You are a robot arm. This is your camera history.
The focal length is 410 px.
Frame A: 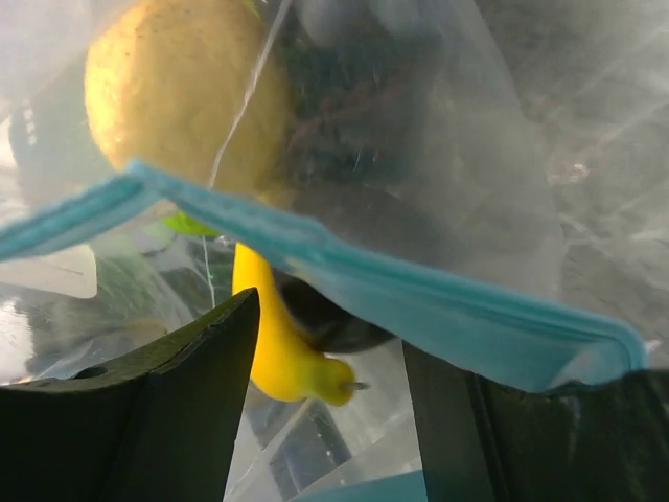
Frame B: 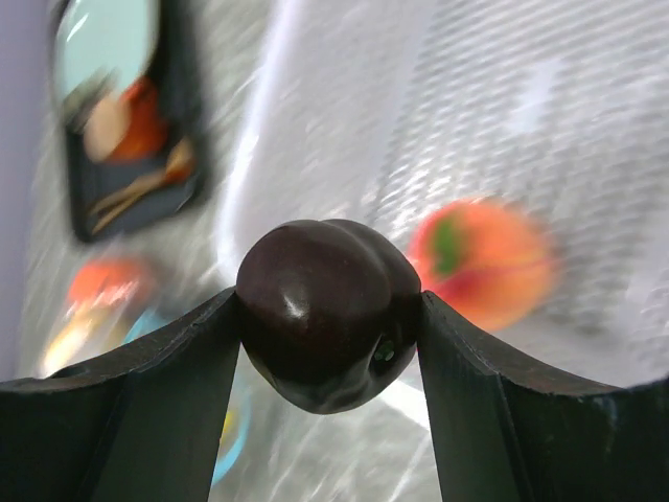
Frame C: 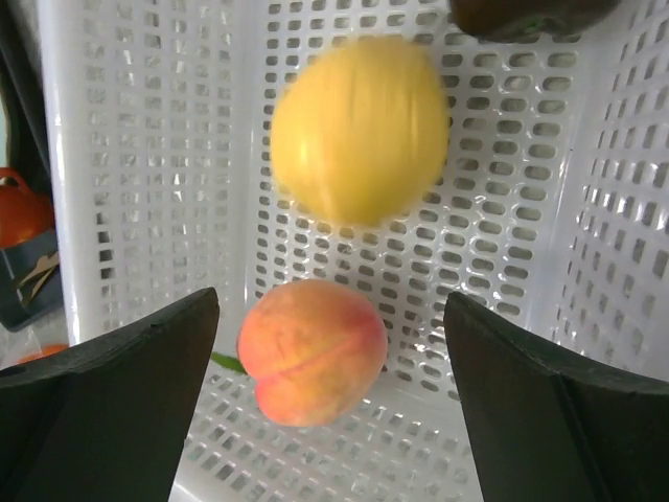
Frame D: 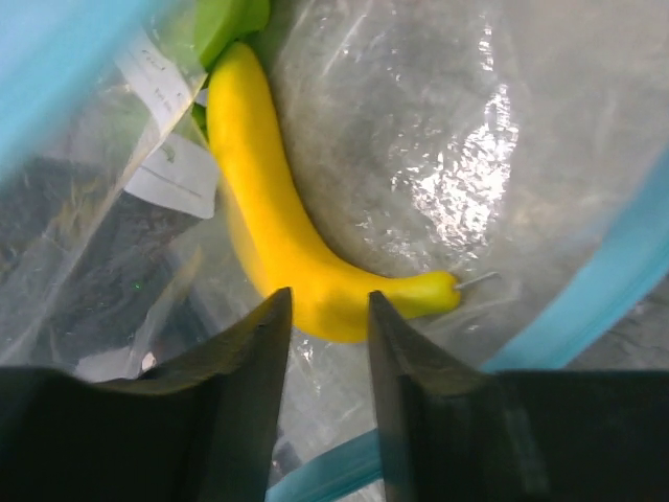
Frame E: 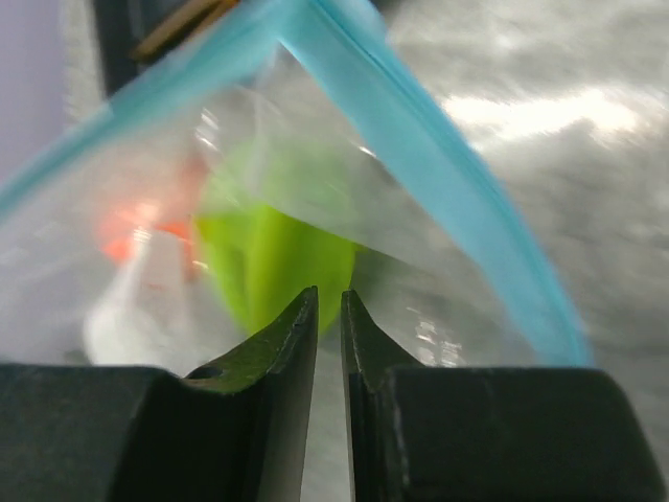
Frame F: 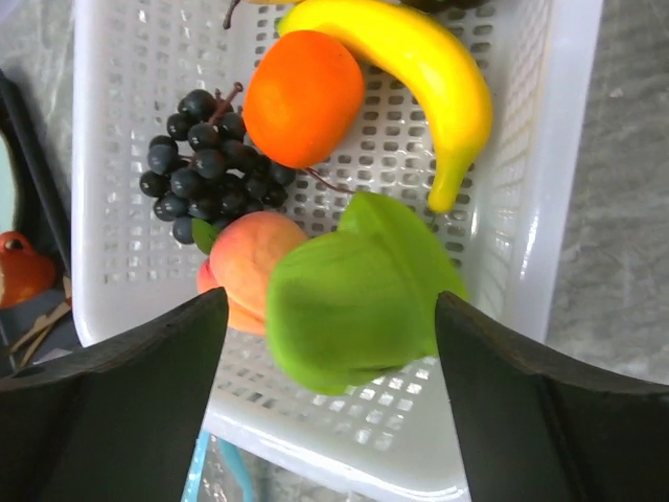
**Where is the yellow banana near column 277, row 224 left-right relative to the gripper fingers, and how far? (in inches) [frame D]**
0.9 inches left

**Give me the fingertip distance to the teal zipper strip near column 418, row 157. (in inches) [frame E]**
2.5 inches

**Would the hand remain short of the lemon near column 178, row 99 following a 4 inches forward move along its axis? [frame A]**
no

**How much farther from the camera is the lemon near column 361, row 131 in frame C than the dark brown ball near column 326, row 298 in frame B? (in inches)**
1.3 inches

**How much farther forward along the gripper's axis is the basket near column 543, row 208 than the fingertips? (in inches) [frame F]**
0.5 inches

